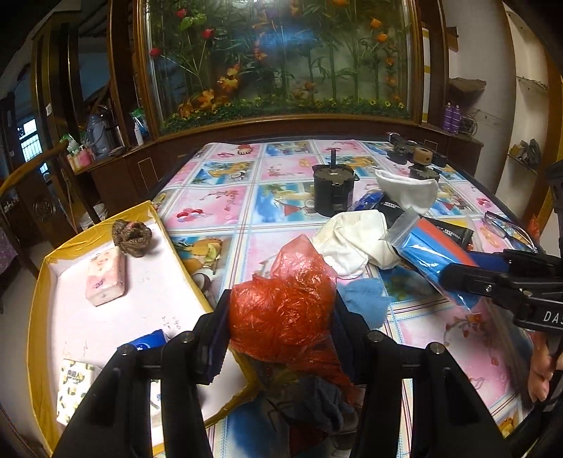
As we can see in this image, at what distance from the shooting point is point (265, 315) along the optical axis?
9.5 centimetres

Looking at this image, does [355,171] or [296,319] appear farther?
[355,171]

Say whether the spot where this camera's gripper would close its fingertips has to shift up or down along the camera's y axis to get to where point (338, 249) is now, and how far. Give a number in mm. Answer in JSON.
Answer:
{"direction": "up", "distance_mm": 22}

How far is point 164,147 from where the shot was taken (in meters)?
1.224

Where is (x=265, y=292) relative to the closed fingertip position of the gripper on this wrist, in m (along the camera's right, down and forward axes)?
(-0.007, -0.009, -0.031)

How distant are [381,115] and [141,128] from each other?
5.423ft

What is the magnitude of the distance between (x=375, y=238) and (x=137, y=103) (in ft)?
5.911

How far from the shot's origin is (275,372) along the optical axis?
0.151m

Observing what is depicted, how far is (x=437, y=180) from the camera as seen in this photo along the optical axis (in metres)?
0.295

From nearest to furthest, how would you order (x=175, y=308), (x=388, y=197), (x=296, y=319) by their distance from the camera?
(x=296, y=319) → (x=175, y=308) → (x=388, y=197)

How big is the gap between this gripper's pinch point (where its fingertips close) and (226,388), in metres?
0.096

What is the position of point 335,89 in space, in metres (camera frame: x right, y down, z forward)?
(0.349, -0.952, 1.128)

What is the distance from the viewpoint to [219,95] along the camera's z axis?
3.615 feet

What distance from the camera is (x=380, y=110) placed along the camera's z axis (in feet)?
3.781

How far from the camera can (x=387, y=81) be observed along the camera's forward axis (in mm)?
1058

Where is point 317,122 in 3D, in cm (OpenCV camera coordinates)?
(22.1, -70.0, 116.9)

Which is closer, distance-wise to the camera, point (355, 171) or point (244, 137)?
point (355, 171)

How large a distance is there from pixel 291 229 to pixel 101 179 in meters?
1.645

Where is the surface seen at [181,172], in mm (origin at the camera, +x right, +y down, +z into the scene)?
(-244, -158, 471)

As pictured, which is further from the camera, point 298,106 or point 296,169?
point 298,106

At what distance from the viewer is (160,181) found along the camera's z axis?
18.25 inches

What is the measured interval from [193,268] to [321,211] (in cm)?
19.4

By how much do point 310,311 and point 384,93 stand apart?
159.3cm

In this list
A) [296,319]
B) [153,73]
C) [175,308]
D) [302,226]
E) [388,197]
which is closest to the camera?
[296,319]

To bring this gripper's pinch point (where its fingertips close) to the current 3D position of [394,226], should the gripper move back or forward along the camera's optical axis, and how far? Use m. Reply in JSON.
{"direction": "forward", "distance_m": 0.030}

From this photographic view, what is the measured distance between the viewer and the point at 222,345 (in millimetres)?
84

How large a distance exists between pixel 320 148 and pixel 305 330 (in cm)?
56.3
